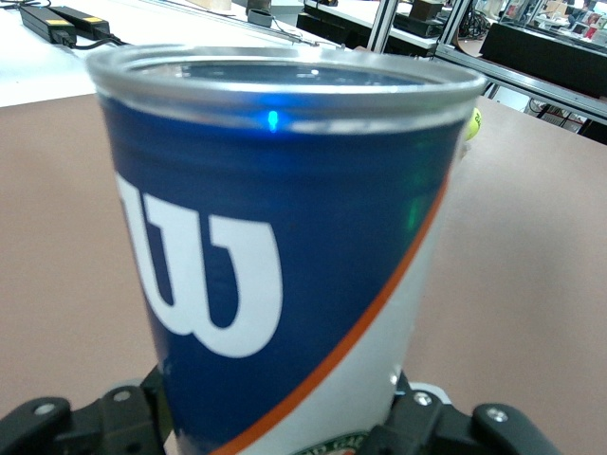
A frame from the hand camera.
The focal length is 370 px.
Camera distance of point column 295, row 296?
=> 7.9 cm
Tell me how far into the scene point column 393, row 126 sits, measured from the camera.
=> 6.8 cm
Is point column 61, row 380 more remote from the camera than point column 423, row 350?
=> No
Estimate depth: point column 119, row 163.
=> 7.8 cm
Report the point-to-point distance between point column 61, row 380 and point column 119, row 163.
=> 20.0 cm
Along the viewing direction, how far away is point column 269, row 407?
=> 9.1 cm
